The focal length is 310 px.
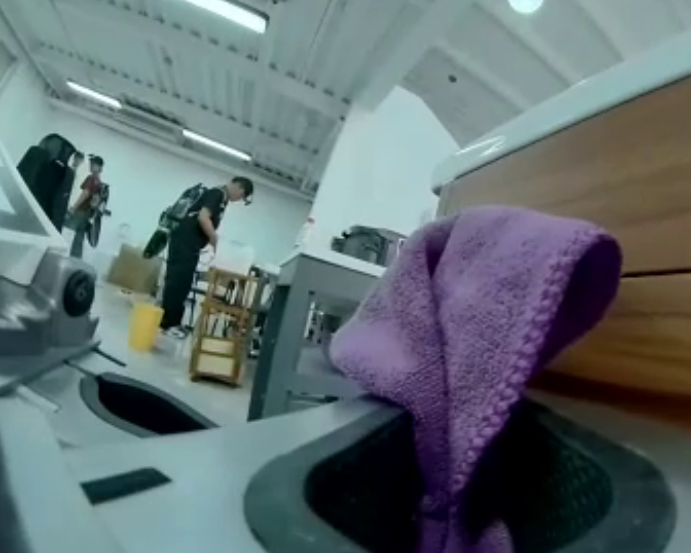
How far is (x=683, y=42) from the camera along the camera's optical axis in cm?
4.8

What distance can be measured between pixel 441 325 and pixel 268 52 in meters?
3.753

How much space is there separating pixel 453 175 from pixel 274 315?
4.396 feet

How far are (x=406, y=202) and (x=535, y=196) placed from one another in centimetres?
376.8

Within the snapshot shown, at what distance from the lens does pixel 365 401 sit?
9.5cm

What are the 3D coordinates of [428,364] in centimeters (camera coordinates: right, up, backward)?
(2.3, -2.7, -8.9)

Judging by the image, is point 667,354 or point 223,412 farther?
point 223,412

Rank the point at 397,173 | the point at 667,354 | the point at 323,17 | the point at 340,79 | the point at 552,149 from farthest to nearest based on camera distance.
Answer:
1. the point at 397,173
2. the point at 340,79
3. the point at 323,17
4. the point at 552,149
5. the point at 667,354

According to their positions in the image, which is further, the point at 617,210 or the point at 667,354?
the point at 617,210

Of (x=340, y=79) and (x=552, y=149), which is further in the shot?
(x=340, y=79)

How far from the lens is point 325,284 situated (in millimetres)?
875

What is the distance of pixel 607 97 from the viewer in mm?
83

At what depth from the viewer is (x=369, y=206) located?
11.198 feet

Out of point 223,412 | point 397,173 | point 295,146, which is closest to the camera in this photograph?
point 223,412

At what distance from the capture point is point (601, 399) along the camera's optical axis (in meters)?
0.072

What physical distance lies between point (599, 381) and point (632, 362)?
0.51 inches

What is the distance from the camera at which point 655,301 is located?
6.0cm

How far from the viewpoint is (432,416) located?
0.083 metres

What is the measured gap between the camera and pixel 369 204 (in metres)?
3.413

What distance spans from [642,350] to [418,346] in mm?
69

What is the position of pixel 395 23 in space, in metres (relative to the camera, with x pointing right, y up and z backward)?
(0.265, 2.107, -2.123)

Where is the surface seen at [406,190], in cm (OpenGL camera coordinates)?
(70.8, 106.1, -369.9)

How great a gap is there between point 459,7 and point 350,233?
6.745ft
